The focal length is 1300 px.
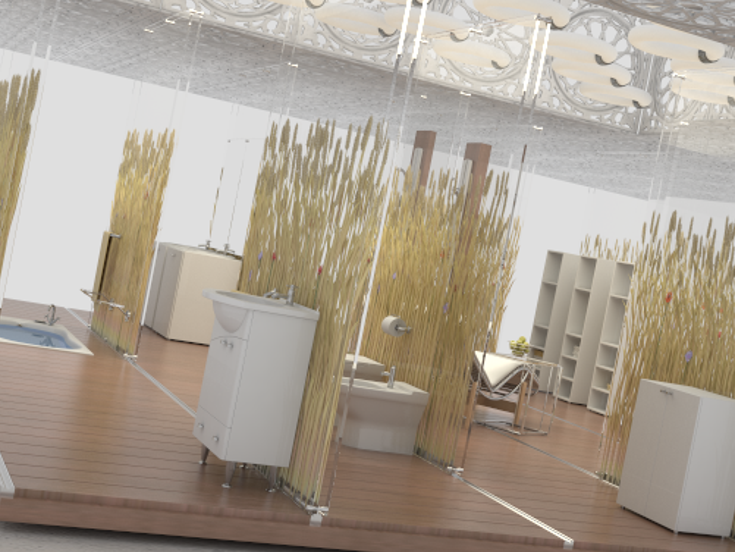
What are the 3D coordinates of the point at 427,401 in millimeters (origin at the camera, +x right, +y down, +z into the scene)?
(353, 735, 7617)

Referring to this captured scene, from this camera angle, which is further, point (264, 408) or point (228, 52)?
point (228, 52)

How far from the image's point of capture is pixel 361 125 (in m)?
5.74

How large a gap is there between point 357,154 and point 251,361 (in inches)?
40.0

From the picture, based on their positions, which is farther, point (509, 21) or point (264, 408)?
point (509, 21)

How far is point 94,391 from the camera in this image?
7925mm

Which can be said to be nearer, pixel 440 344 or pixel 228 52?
pixel 440 344

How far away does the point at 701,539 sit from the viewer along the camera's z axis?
21.7 ft

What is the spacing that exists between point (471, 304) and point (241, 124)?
6029mm

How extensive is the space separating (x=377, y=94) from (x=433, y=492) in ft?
7.00

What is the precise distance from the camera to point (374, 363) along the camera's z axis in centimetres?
834

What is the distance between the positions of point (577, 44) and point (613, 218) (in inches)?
136

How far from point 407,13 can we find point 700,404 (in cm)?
261

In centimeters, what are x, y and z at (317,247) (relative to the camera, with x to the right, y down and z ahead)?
(-23, -13, 602)

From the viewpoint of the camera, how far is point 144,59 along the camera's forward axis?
1106 cm

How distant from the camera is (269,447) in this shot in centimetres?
583

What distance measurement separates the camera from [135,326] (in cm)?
972

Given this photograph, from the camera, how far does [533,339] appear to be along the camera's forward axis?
13730mm

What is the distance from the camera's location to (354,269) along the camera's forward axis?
18.1 ft

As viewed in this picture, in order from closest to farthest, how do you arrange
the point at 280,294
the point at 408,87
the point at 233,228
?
the point at 408,87 → the point at 280,294 → the point at 233,228

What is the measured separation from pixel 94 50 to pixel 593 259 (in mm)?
6696

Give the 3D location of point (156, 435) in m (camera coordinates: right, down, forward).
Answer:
(-1.08, 0.82, 6.81)

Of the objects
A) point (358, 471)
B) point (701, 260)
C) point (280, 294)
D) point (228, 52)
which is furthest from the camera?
point (228, 52)
